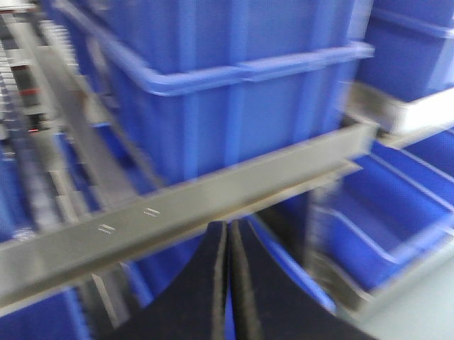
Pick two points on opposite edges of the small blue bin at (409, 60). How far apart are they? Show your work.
True size ~ 14.7 cm
Opposite edges: (399, 99), (420, 21)
Size in the image = sqrt((420 - 399)**2 + (99 - 21)**2) = 81 px
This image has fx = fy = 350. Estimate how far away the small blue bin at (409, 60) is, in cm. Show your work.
Depth = focal length * true size / size in the image = 350 * 14.7 / 81 = 63.5 cm
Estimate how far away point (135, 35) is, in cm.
46.6
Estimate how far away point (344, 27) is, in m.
0.517
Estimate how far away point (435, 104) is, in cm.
73.2
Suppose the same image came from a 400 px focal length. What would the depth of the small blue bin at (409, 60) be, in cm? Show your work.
Depth = focal length * true size / size in the image = 400 * 14.7 / 81 = 72.6 cm
